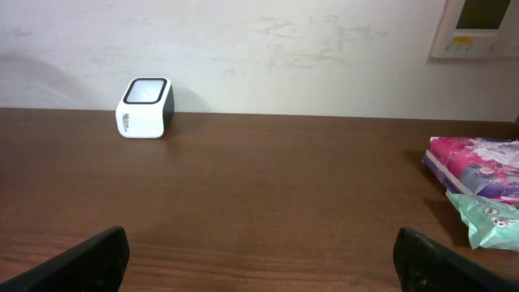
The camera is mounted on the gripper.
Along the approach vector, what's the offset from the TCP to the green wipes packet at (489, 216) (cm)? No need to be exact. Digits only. 16
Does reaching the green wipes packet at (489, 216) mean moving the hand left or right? right
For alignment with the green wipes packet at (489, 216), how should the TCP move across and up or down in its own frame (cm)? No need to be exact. right: 25, down: 12
